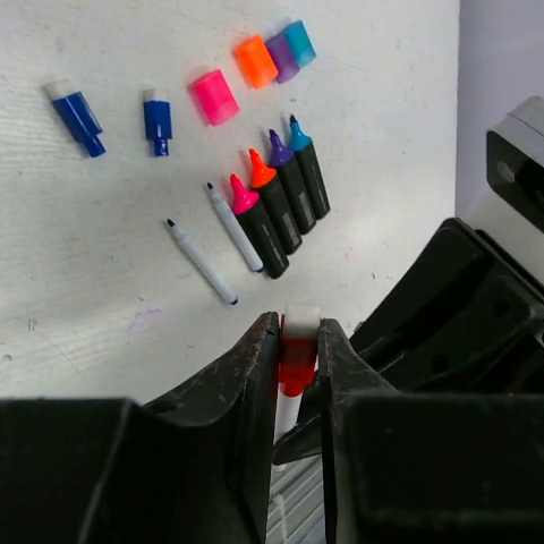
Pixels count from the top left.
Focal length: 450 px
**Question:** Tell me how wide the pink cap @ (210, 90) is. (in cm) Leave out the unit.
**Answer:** 2

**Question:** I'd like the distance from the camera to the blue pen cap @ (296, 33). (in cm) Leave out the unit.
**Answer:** 36

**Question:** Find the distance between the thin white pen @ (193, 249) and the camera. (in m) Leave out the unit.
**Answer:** 0.31

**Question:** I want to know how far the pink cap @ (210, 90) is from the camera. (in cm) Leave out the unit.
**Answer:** 30

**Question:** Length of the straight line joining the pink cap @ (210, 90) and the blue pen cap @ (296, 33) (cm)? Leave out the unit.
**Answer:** 11

